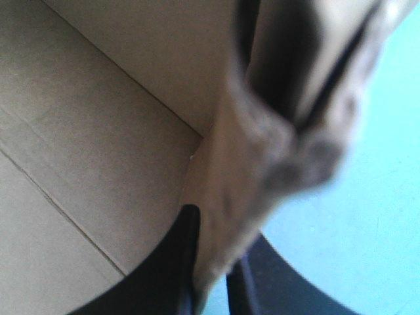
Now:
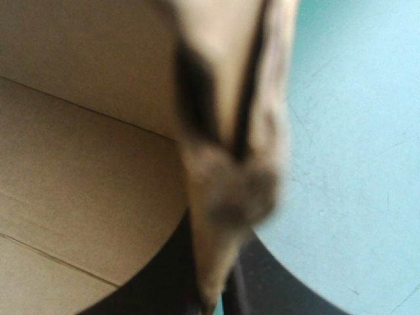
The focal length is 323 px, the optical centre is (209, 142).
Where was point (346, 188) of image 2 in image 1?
[339, 207]
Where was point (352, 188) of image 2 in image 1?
[344, 207]
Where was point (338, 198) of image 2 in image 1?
[329, 216]
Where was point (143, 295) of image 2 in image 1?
on the gripper
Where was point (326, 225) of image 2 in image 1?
[315, 241]
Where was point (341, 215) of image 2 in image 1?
[331, 233]
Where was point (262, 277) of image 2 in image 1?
on the gripper
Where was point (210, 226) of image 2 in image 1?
on the gripper
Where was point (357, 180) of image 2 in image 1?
[350, 201]
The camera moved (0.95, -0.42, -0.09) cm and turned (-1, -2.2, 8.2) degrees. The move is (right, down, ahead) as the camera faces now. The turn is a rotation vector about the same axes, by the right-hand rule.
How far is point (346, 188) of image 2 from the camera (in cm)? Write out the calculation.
Same point in image 1: (339, 207)
Lens distortion: small
With the camera's turn undone = (339, 207) rotated by (1, 2.2, -8.2) degrees = (361, 182)
Shift in x = 361 - 346 = 15 px
Pixels from centre = 361 - 209 = 152 px
Depth = (focal length · move right - pixels from centre · move ahead) / shift = (323 · 0.95 - 152 · (-0.09)) / 15 = (306.85 - (-13.68)) / 15 = 320.53 / 15 = 21.4 cm
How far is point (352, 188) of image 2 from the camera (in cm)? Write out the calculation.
Same point in image 1: (344, 207)
Lens distortion: small
With the camera's turn undone = (344, 207) rotated by (1, 2.2, -8.2) degrees = (366, 181)
Shift in x = 366 - 352 = 14 px
Pixels from centre = 366 - 209 = 157 px
Depth = (focal length · move right - pixels from centre · move ahead) / shift = (323 · 0.95 - 157 · (-0.09)) / 14 = (306.85 - (-14.13)) / 14 = 320.98 / 14 = 22.9 cm
